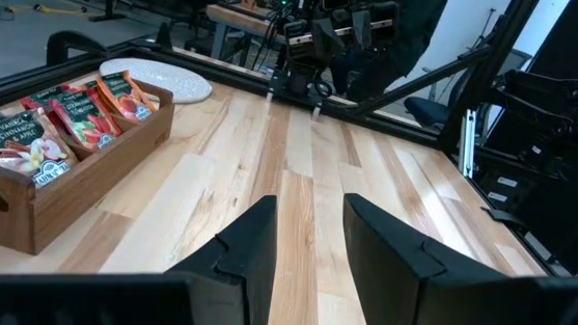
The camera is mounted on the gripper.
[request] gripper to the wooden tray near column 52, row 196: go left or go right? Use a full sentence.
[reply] Measured against the claw, the wooden tray near column 52, row 196 lies left.
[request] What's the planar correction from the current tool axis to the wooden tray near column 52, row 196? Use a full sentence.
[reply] The in-plane displacement from the gripper axis to the wooden tray near column 52, row 196 amounts to 181 millimetres to the left and 59 millimetres down.
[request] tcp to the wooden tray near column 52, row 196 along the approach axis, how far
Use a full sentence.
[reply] The approach-axis offset between the TCP and the wooden tray near column 52, row 196 is 124 millimetres.
